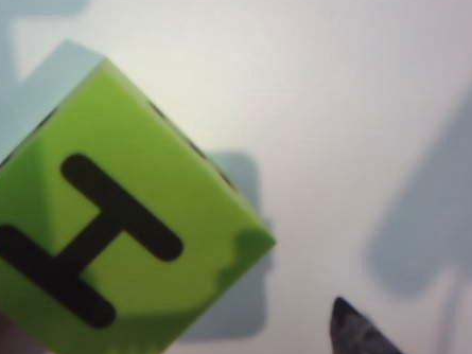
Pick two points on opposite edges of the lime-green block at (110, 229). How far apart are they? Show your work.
True size ≈ 5.1 cm
Opposite edges: (18, 323), (194, 146)
Size in the image = √((194 - 18)² + (323 - 146)²) = 250 px
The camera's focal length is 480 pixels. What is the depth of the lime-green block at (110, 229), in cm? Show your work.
Depth = focal length · true size / size in the image = 480 · 5.1 / 250 = 9.8 cm
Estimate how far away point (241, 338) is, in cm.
16.1
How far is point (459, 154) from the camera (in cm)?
15.9
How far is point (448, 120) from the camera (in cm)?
15.6
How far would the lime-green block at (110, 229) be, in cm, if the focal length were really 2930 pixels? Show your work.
Depth = focal length · true size / size in the image = 2930 · 5.1 / 250 = 59.8 cm
